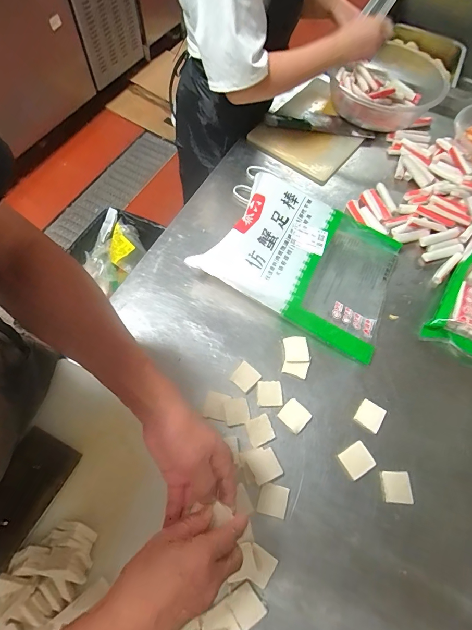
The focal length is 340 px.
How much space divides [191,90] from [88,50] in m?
1.571

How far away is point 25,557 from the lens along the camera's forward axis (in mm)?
438

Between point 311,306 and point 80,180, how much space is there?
2017 millimetres

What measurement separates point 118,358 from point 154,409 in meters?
0.070

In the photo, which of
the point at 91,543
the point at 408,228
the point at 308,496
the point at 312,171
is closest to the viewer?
the point at 91,543

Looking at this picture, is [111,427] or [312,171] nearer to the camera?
[111,427]

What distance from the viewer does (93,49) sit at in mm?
1909

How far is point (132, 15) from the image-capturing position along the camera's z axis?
203.5 centimetres

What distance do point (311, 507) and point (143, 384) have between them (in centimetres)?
33.6

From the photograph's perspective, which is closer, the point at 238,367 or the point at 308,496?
the point at 308,496

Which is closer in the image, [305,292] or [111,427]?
[111,427]

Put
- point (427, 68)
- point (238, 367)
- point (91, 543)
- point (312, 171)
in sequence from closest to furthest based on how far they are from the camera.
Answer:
point (91, 543) → point (238, 367) → point (312, 171) → point (427, 68)

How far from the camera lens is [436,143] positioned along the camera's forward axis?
876 millimetres

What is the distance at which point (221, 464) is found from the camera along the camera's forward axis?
0.390m

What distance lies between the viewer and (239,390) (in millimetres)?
594

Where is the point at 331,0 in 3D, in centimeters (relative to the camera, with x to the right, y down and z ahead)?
(23.5, -77.7, 85.1)

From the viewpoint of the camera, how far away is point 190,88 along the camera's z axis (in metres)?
0.847

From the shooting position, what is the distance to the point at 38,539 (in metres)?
0.462

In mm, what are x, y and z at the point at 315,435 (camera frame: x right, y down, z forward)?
(132, 200, 570)

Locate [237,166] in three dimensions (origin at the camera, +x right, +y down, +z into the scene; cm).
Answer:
(0.3, -36.8, 85.1)

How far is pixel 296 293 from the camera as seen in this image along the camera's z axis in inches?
24.94

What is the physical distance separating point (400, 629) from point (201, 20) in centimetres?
104.7

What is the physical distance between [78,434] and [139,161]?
193.5 centimetres
